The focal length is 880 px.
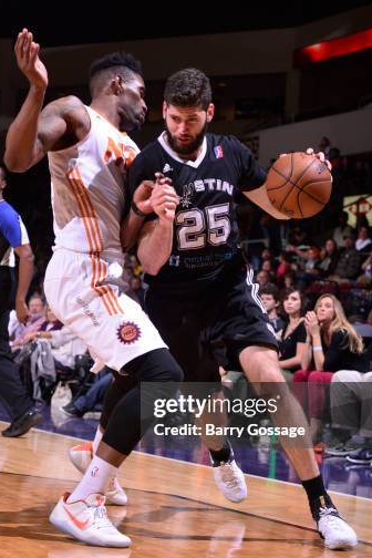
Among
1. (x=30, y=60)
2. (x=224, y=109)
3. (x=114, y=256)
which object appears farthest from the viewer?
(x=224, y=109)

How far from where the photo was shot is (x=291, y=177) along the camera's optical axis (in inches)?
152

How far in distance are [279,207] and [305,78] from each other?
1918 centimetres

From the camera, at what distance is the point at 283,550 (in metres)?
3.29

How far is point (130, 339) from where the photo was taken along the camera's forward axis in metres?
3.39

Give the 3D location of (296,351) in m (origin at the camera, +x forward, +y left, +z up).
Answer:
(7.67, -0.96, -0.63)

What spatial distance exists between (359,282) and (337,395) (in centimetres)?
517

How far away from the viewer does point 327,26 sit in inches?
829

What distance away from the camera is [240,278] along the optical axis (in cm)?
385

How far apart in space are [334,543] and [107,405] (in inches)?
49.6

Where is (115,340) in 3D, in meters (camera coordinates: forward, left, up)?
(3.41, 0.27, -0.24)

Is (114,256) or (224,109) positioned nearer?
(114,256)

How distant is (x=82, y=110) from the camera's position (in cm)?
358

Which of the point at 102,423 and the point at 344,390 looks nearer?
the point at 102,423

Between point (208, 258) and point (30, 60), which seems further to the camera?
point (208, 258)

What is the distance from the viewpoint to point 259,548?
10.9 ft

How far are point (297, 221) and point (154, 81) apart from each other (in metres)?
8.53

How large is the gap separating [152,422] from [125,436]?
170mm

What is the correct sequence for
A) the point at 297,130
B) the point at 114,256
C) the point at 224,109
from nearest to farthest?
the point at 114,256 → the point at 297,130 → the point at 224,109

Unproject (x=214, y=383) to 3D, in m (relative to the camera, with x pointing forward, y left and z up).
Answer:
(4.05, -0.13, -0.48)

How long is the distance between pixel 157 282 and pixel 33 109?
1.08 metres

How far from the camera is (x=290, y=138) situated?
1976 cm

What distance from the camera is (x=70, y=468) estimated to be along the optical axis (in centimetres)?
529
